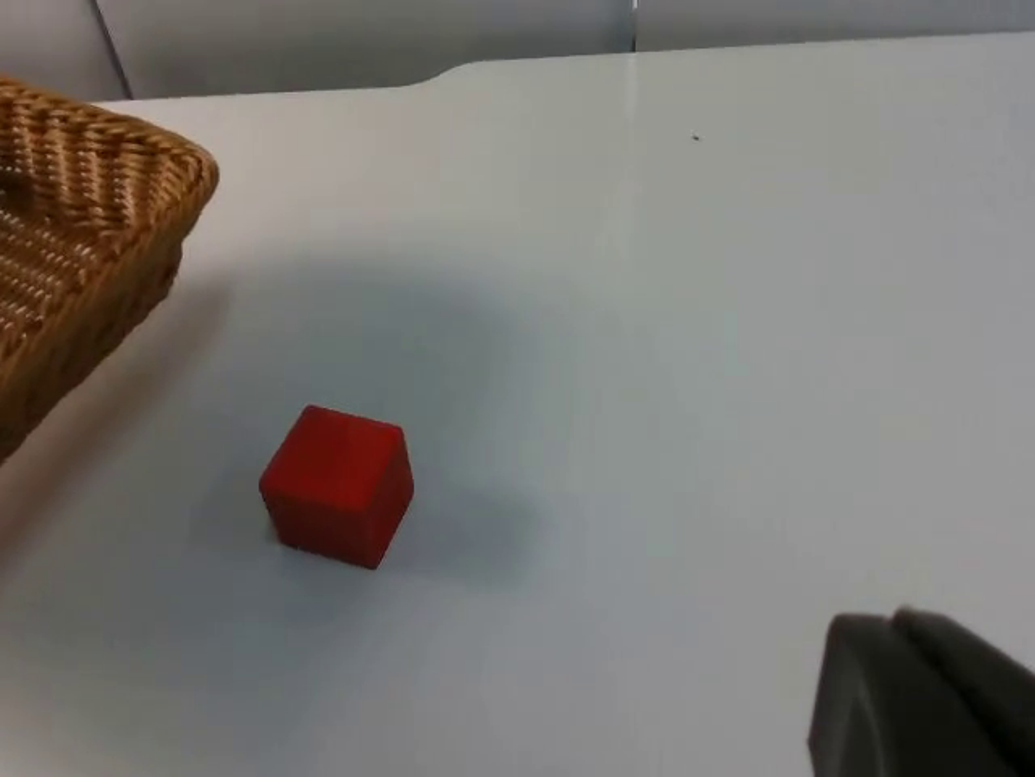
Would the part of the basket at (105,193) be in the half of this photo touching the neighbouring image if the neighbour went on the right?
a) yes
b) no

b) no

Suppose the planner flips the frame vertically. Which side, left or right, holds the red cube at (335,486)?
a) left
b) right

a) left

